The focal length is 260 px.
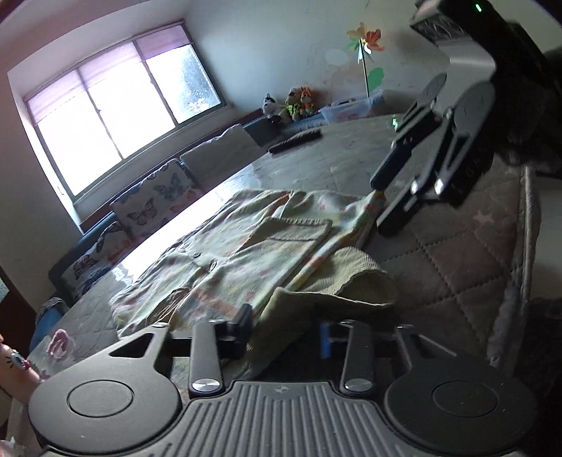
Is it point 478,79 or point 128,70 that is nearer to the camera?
point 478,79

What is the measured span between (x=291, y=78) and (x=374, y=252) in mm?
2289

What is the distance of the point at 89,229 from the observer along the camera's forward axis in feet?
5.642

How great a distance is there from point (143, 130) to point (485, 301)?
9.947 ft

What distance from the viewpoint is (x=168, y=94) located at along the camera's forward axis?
7.825ft

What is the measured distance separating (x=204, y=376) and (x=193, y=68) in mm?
3412

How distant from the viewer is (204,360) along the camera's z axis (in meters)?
0.074

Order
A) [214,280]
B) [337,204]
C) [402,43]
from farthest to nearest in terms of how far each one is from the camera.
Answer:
[402,43] > [337,204] > [214,280]

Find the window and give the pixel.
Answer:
[116, 109]

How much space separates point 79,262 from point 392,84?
8.125ft

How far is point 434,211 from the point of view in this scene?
226 mm

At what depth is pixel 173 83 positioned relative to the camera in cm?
238.5

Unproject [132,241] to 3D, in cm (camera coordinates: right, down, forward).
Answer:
(-105.9, -3.6, 160.7)

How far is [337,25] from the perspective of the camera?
132.1 centimetres

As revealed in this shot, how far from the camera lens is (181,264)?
1.241ft

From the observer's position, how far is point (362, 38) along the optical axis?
119.2 centimetres

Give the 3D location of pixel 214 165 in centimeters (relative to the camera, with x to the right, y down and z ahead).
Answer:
(-52.8, -62.1, 188.8)

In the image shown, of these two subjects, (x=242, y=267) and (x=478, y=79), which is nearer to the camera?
(x=478, y=79)
